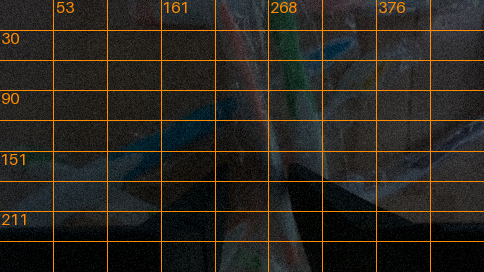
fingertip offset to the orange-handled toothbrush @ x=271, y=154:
Right by 0.3 centimeters, then up by 0.9 centimeters, then forward by 0.2 centimeters.
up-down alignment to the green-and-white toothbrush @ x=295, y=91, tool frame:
Up by 3.5 centimeters.
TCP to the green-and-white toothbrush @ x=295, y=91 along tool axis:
1.6 centimeters.
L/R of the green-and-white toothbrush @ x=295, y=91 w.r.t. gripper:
Right.
